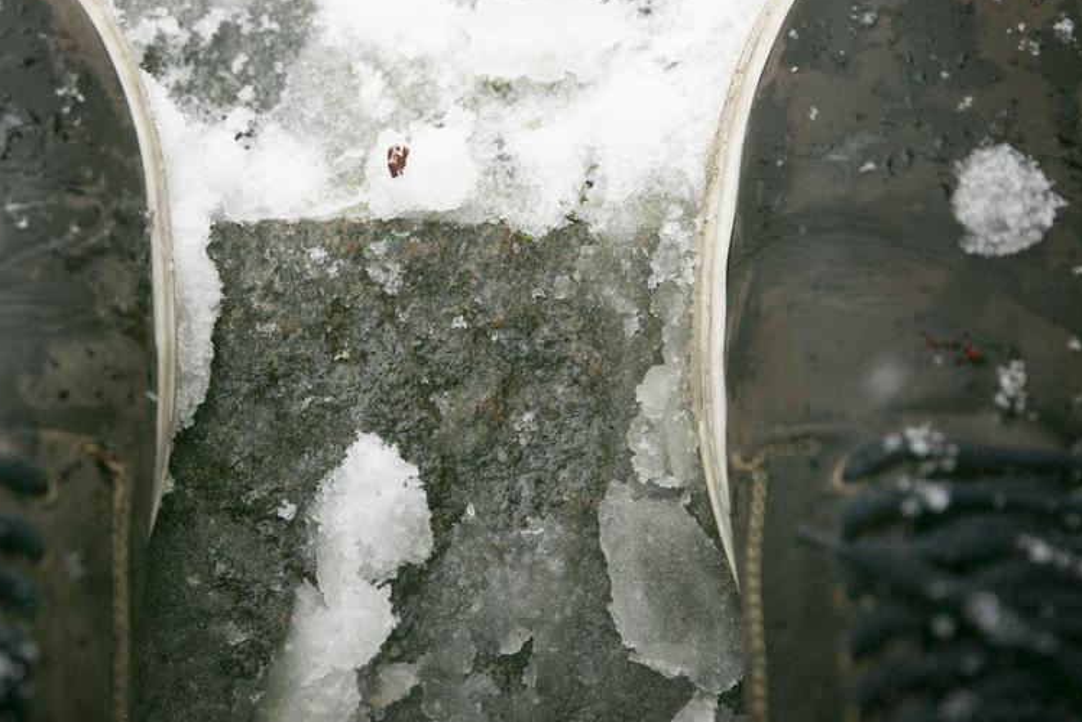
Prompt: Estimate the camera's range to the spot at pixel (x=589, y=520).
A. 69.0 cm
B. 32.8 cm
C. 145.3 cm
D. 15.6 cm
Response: B

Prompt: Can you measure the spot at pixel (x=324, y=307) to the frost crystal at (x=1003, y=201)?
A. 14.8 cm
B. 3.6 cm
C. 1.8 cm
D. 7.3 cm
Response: A

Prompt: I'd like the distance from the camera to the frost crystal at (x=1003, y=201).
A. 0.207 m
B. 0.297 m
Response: B

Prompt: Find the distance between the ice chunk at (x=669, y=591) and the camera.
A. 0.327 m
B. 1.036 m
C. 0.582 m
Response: A

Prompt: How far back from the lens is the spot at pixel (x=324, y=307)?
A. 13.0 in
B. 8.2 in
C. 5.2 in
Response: A

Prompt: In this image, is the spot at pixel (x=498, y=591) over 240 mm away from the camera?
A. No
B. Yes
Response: B

